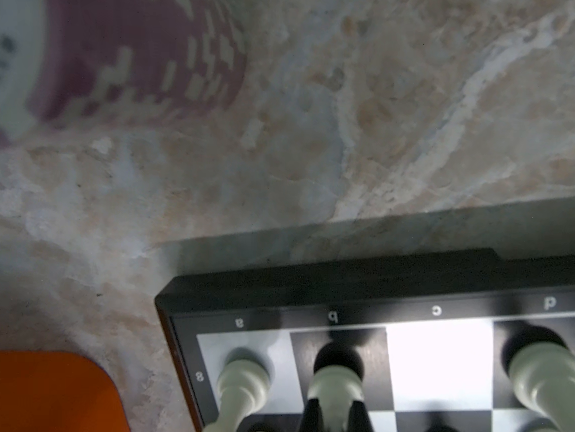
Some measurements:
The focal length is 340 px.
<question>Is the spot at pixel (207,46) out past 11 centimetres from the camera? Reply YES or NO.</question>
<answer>NO.</answer>
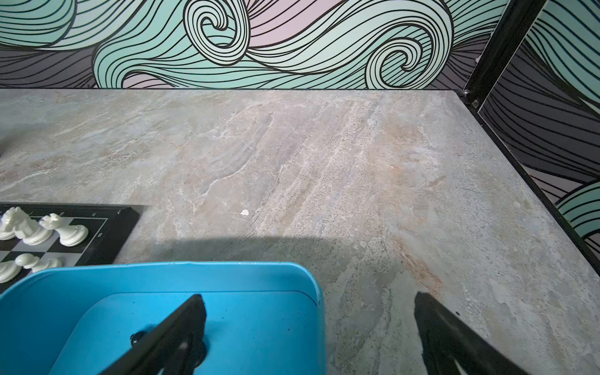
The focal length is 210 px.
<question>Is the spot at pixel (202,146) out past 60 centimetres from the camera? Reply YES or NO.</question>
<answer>NO.</answer>
